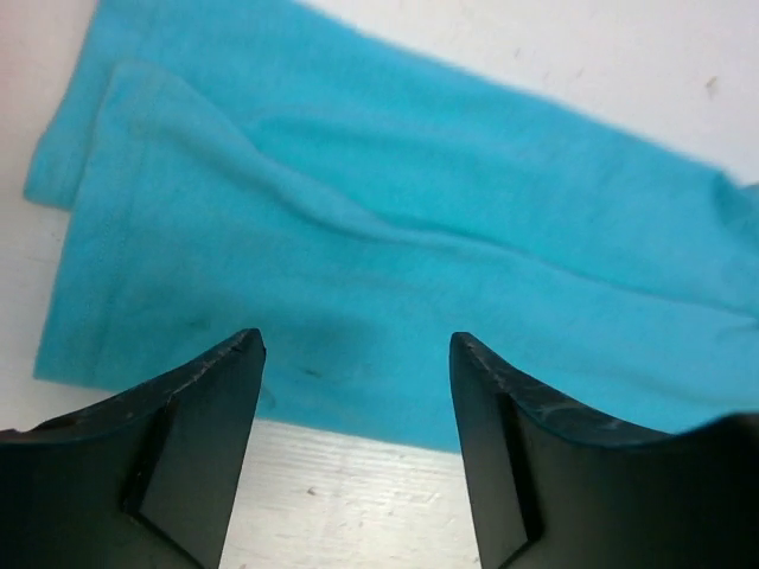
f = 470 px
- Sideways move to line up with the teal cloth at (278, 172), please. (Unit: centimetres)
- Approximately 3.5 cm left.
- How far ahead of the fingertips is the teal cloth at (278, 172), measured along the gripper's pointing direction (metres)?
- 0.083 m.
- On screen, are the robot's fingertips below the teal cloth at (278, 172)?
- Yes.
